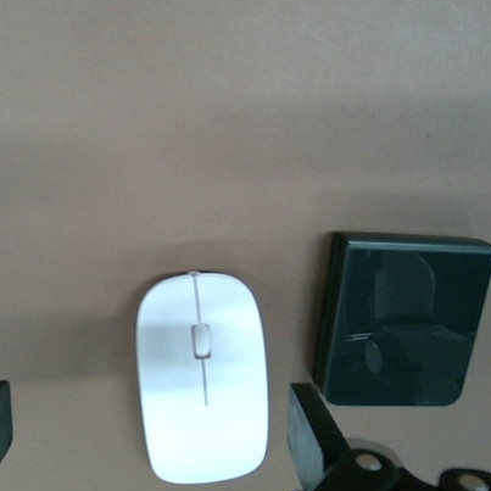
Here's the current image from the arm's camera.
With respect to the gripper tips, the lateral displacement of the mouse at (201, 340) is 0.8 inches to the right.
